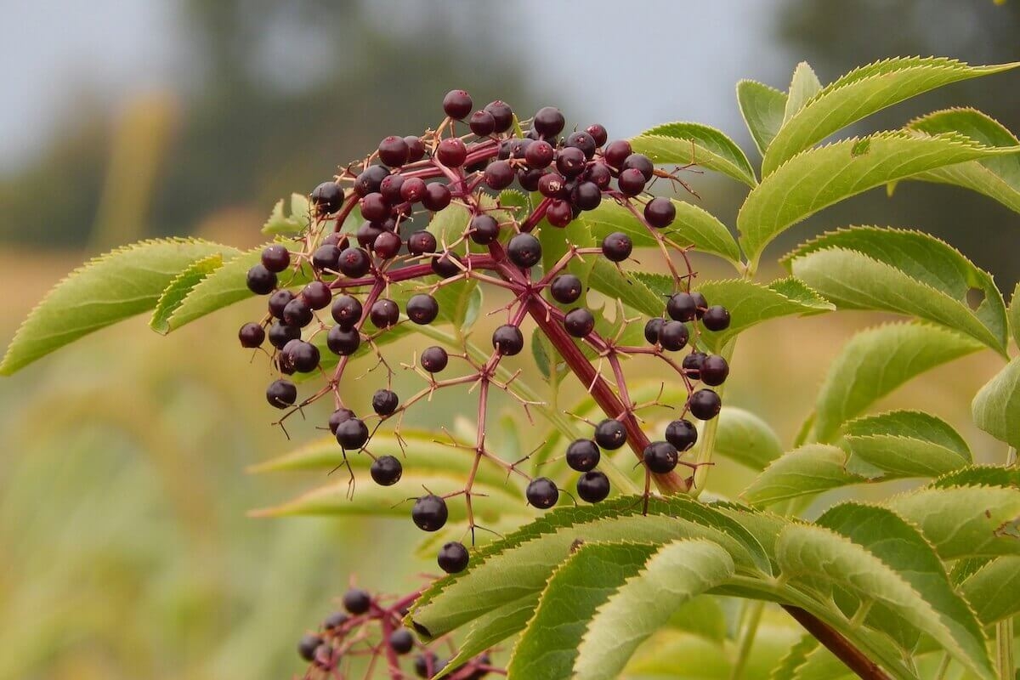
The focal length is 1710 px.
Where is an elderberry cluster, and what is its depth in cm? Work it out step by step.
Pixel: (489, 261)
Endpoints: (264, 253), (725, 326)
Size in the image = sqrt((725 - 264)^2 + (326 - 253)^2) = 467 px
True size: about 12.0 cm
Distance = focal length * true size / size in the image = 1710 * 12.0 / 467 = 43.9 cm
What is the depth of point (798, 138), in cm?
46.8
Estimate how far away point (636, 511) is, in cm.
42.3
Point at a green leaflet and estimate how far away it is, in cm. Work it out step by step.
Pixel: (902, 280)
Endpoints: (794, 251), (1004, 310)
Size in the image = sqrt((1004 - 794)^2 + (310 - 251)^2) = 218 px
True size: about 6.3 cm
Distance = focal length * true size / size in the image = 1710 * 6.3 / 218 = 49.4 cm
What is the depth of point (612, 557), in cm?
39.9
